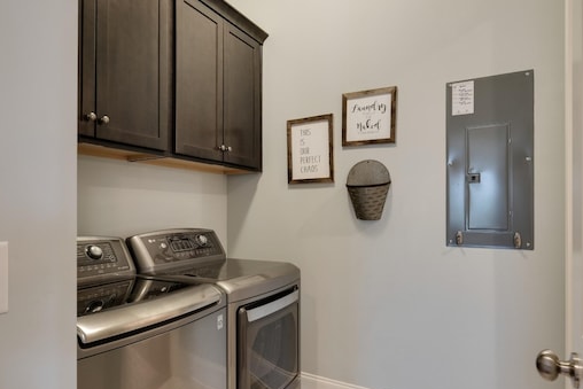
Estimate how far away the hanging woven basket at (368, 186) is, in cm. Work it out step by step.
Edge pixels: (368, 159), (368, 221)
True size ≈ 34.1 cm
Size in pixels = 221 − 159 = 62 px
Focal length ≈ 360 px
Depth = focal length × true size / size in pixels = 360 × 34.1 / 62 = 198.0 cm
